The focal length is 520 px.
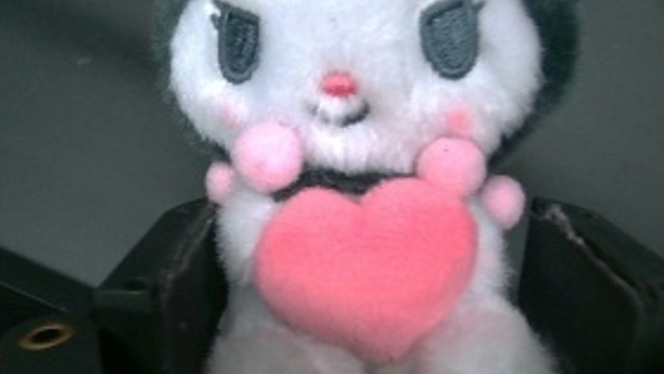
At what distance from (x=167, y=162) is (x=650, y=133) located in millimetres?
114

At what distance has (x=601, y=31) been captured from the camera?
12.4cm

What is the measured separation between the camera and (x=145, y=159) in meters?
0.121

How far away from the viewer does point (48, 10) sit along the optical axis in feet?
0.402

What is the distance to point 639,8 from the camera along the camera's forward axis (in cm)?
12.4

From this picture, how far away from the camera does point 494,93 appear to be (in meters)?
0.068

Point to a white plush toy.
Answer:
(366, 252)

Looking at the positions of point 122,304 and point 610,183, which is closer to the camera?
point 122,304

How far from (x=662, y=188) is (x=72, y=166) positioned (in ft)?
0.458

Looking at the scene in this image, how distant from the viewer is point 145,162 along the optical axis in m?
0.121

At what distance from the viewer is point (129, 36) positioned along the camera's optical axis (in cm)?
12.2

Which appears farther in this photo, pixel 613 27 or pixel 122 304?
pixel 613 27

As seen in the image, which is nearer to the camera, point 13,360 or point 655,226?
point 13,360

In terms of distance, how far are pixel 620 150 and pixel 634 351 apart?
0.239ft

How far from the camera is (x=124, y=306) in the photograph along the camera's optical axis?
62 millimetres

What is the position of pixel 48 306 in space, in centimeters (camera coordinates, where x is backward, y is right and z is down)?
(-11.6, -6.5, 2.7)

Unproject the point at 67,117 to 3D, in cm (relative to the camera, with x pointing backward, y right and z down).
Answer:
(-12.1, -6.2, -1.6)

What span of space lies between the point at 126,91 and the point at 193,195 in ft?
0.095
